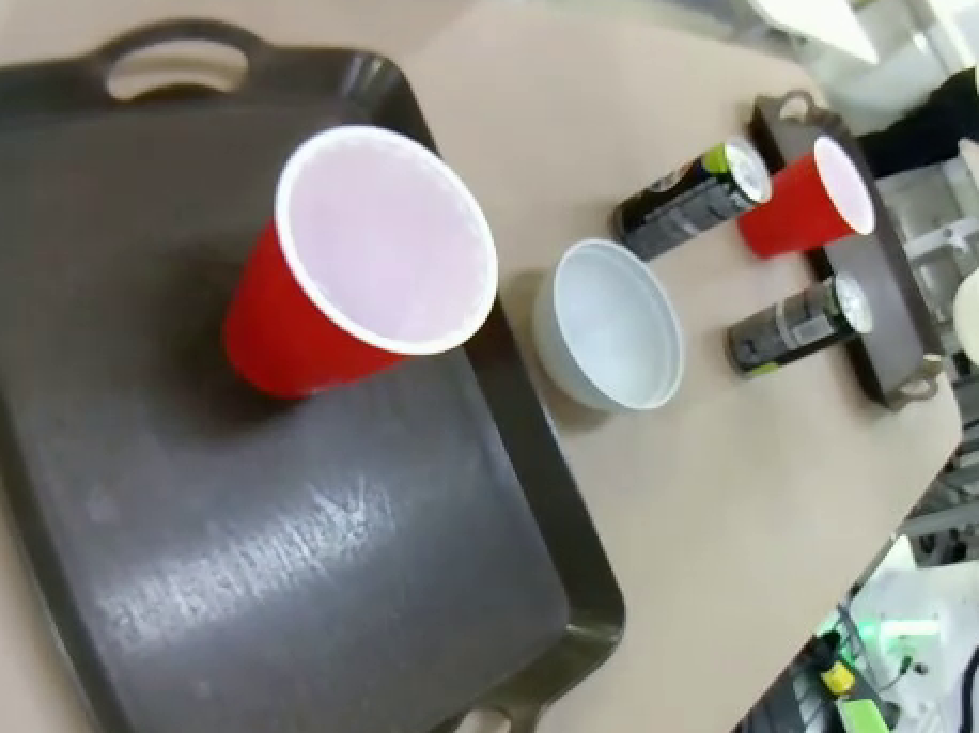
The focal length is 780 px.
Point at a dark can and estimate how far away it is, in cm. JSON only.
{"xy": [725, 182], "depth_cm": 51.7}
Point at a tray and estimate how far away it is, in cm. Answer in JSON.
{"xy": [285, 584], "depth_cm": 34.7}
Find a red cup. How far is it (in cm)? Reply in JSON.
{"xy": [821, 204], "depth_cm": 65.1}
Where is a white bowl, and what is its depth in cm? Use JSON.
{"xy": [608, 332], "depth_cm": 52.1}
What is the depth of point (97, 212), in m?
0.305
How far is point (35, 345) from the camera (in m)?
0.274
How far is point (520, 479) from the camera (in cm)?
45.7
